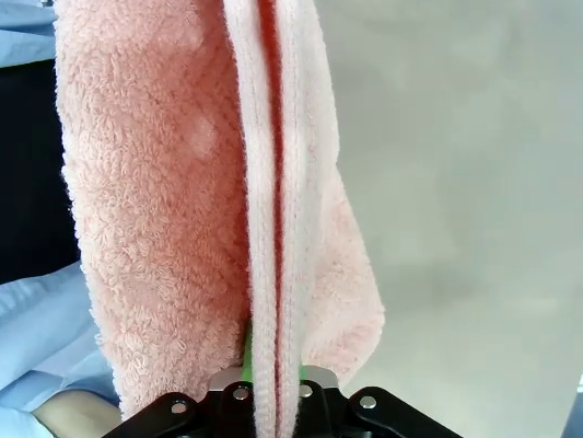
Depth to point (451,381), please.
491mm.
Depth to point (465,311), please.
468mm.
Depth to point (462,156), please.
433mm.
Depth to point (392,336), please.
497mm.
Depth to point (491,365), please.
474mm.
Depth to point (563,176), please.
406mm.
